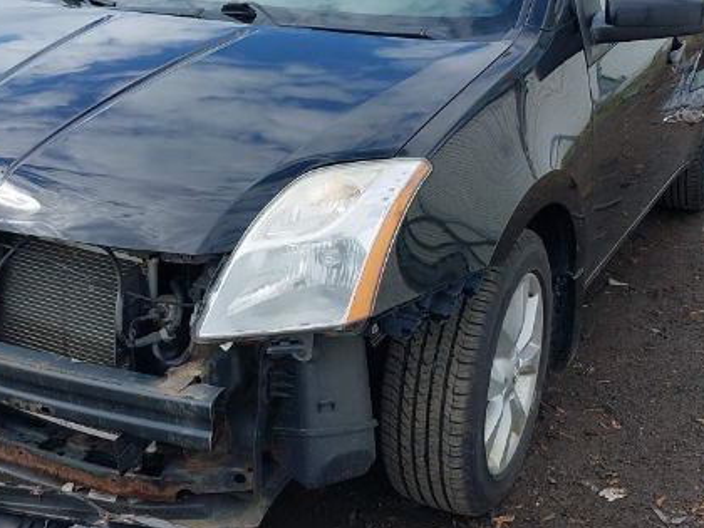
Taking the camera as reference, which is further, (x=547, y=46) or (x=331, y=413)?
(x=547, y=46)

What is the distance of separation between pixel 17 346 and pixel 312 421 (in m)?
0.65

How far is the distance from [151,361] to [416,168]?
68 centimetres

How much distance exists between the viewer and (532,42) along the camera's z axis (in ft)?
9.70

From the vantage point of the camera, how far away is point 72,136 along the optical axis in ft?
7.90

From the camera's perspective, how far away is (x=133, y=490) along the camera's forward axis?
7.81 feet

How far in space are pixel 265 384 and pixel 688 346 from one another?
2.44 metres

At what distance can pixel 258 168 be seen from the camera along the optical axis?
2.32 m

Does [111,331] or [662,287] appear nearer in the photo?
[111,331]

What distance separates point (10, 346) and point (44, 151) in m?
0.41

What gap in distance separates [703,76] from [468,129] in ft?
8.64

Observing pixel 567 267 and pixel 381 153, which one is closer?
pixel 381 153

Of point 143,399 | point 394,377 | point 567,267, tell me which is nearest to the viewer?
point 143,399

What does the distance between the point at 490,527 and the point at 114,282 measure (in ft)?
4.36

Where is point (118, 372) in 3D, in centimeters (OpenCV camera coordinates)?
(-46, 21, 222)

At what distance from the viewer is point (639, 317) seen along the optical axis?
4.50 meters

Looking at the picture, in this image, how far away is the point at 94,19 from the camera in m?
3.10

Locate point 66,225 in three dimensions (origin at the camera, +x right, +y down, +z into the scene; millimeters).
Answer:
(-562, -76, 2207)

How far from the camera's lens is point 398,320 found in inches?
93.6

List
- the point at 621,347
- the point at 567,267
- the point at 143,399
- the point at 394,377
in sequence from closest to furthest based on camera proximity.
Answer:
the point at 143,399 → the point at 394,377 → the point at 567,267 → the point at 621,347

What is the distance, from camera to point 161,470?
2.39 metres

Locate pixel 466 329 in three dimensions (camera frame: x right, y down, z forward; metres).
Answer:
(0.26, 0.15, 2.63)

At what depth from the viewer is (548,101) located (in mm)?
2952
